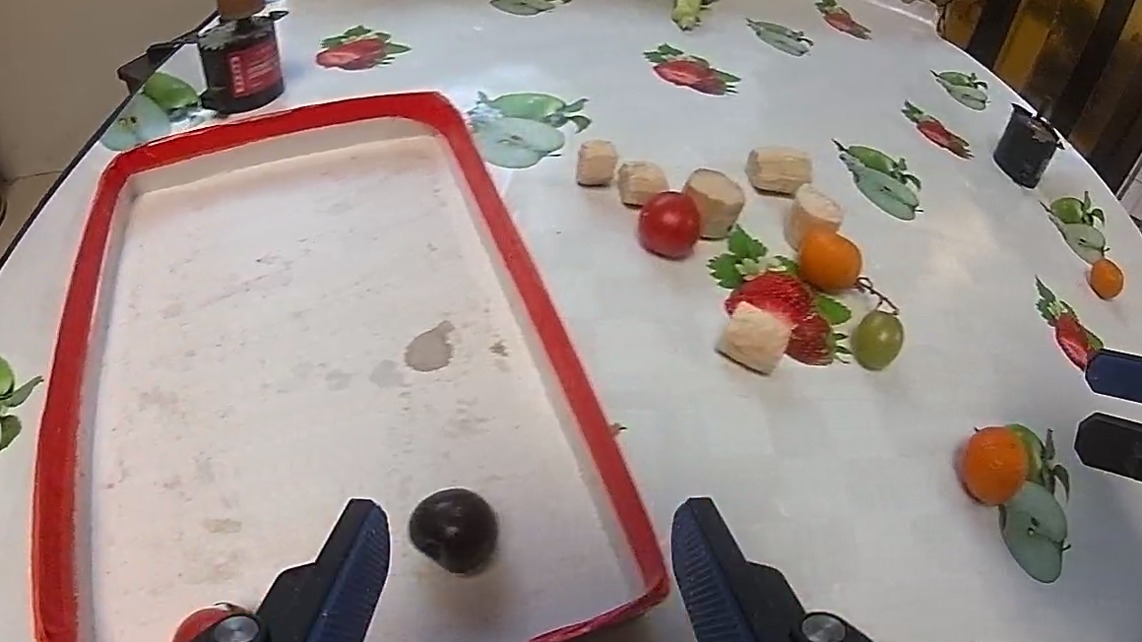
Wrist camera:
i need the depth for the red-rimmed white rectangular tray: 247 millimetres
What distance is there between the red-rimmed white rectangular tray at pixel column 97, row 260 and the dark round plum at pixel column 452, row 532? 228 millimetres
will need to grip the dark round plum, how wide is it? 31 millimetres
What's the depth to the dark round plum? 183 millimetres
